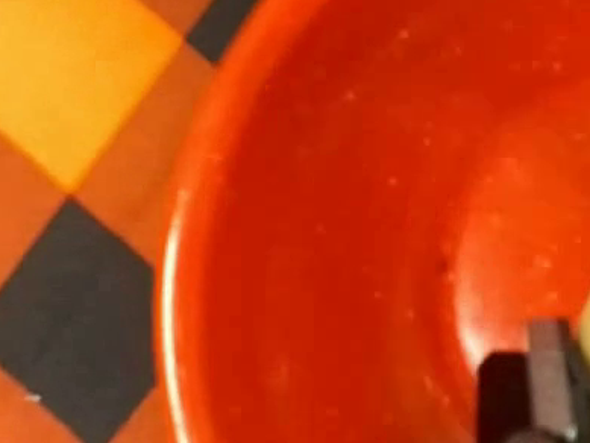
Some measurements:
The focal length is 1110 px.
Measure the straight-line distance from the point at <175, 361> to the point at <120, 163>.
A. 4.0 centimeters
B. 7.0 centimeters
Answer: B
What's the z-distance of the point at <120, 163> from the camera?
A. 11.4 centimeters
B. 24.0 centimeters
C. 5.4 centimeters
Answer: B
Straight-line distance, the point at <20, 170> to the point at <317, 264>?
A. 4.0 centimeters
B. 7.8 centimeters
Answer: B
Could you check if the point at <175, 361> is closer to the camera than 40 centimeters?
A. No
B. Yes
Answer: B
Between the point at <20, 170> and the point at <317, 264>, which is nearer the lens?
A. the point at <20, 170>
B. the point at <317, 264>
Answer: B
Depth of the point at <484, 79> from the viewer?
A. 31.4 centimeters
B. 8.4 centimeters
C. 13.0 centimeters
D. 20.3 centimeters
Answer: D
